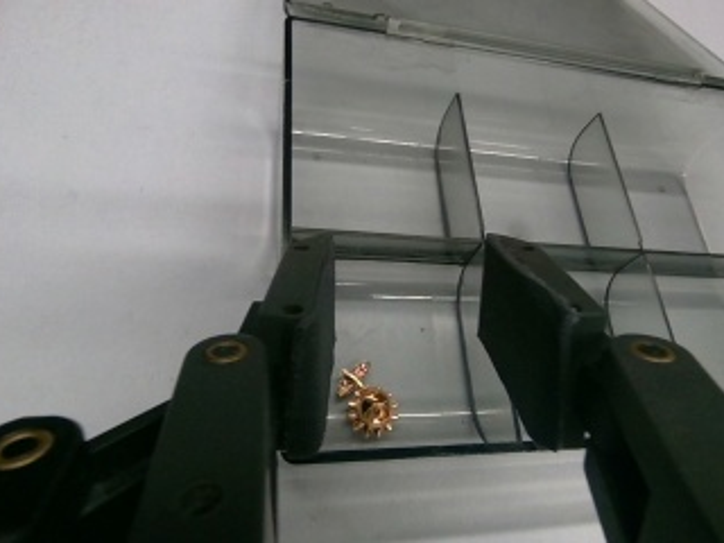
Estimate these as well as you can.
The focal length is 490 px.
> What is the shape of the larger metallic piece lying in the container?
Round with a toothed edge
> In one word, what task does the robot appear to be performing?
Sorting
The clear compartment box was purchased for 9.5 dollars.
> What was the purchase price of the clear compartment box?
9.5 dollars
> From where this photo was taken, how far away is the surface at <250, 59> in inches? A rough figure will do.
8 inches.
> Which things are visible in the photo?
A black two-fingered gripper, a clear compartment box with an open lid, and small gold-coloured metal pieces are visible on a white surface.
